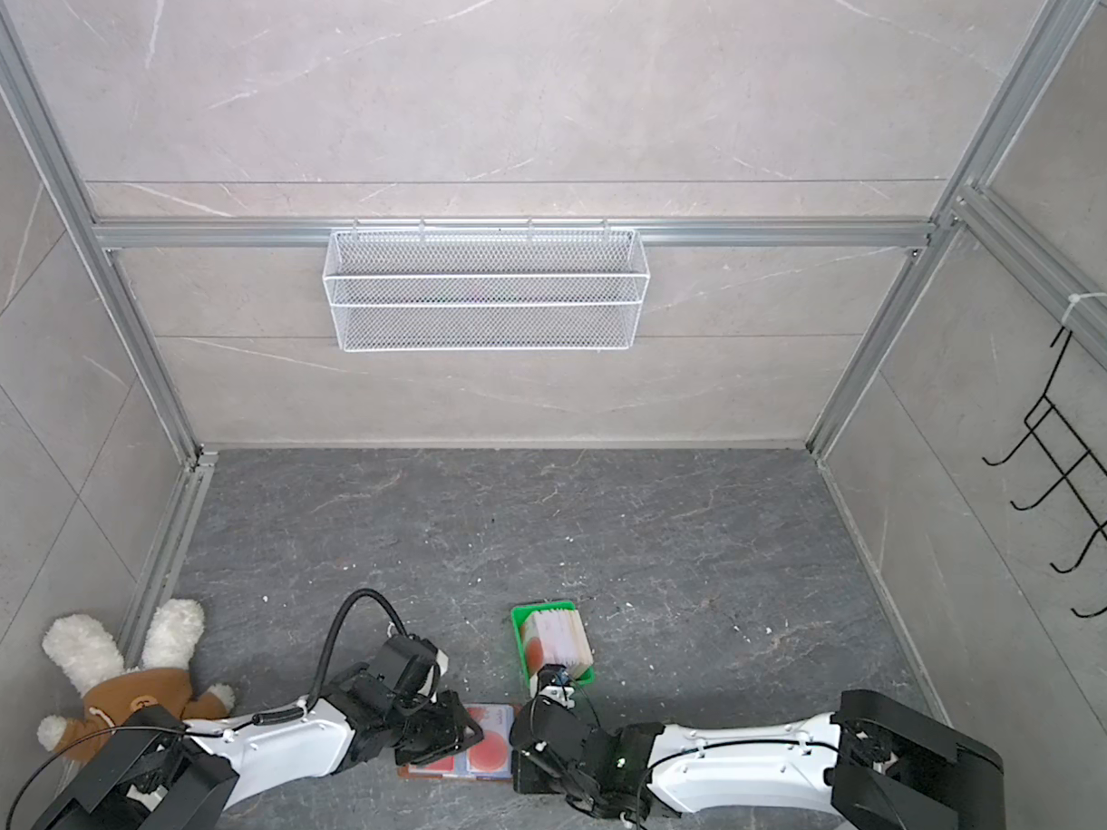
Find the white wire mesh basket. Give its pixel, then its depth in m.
(378, 302), 0.956 m
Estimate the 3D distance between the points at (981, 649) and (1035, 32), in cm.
76.0
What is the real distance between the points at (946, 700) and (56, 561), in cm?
125.6
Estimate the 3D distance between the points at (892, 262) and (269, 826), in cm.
118.0
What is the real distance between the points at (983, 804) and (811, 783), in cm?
10.7
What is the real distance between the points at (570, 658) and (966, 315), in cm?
72.8
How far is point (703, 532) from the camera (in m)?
1.114
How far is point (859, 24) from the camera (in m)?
0.761
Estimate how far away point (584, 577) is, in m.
1.050
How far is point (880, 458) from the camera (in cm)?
112.4
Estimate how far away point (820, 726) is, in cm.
50.0
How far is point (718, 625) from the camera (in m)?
0.997
